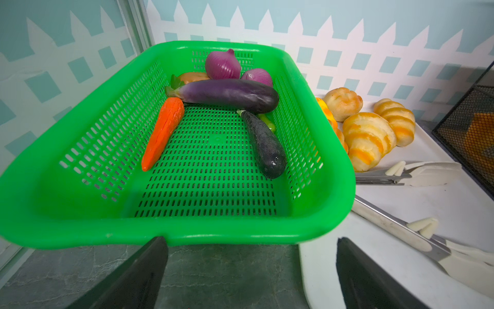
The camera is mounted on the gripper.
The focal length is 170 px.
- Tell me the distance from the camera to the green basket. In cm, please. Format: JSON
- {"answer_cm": 15.8}
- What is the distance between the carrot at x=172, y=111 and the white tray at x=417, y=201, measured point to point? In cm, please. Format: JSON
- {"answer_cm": 38.9}
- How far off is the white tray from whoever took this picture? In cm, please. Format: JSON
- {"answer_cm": 23.6}
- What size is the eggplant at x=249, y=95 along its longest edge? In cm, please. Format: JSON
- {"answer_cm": 17.5}
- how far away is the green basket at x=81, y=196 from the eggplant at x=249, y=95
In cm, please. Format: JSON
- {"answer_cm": 24.1}
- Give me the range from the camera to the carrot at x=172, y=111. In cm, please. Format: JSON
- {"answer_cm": 29.6}
